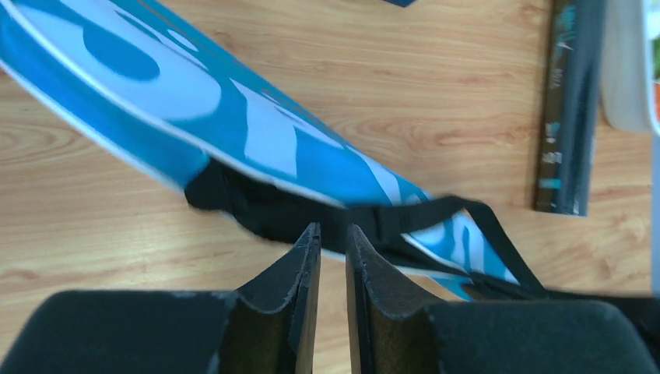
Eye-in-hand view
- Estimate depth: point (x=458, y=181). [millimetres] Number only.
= 464
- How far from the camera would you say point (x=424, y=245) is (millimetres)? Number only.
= 237
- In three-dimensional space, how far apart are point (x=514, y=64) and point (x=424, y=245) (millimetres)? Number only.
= 405
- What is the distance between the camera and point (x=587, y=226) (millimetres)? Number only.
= 593
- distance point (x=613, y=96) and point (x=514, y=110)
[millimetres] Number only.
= 211
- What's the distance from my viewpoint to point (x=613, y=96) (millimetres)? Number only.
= 562
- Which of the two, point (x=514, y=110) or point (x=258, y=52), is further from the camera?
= point (x=514, y=110)
